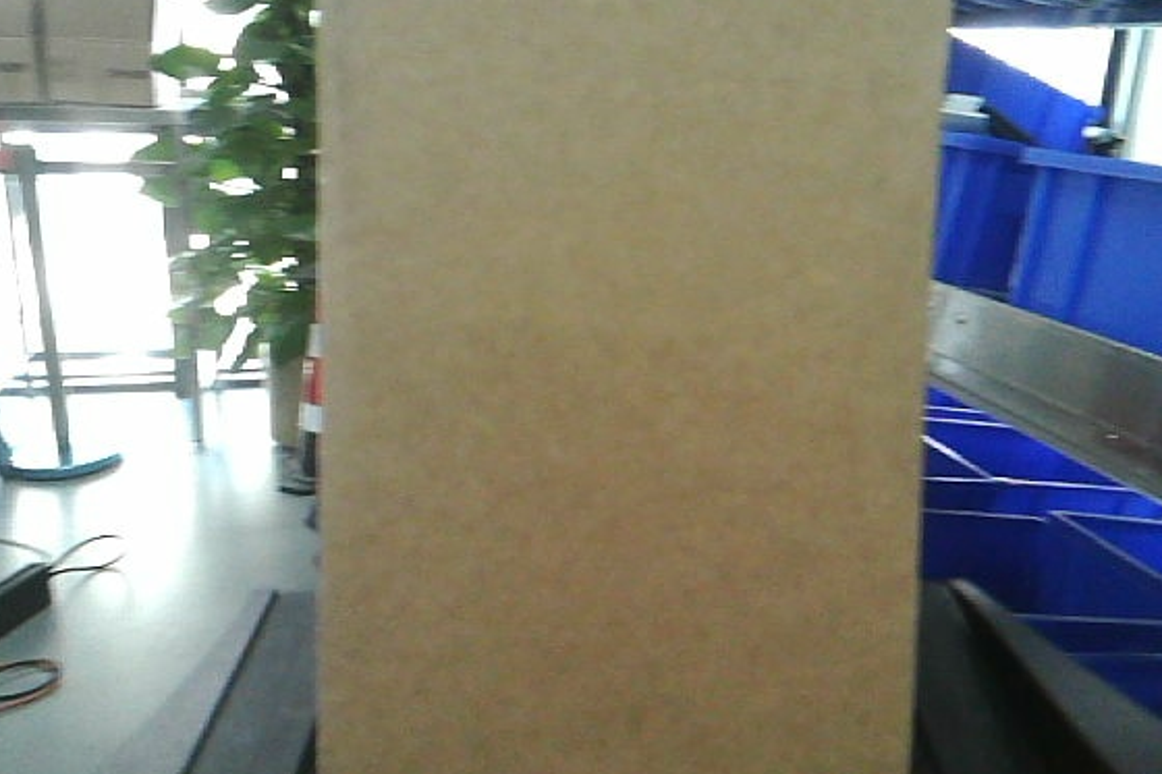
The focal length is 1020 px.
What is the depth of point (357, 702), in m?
0.083
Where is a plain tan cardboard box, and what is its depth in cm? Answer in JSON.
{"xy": [629, 430], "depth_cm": 8.3}
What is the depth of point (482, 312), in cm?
8.4
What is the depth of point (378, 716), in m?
0.083
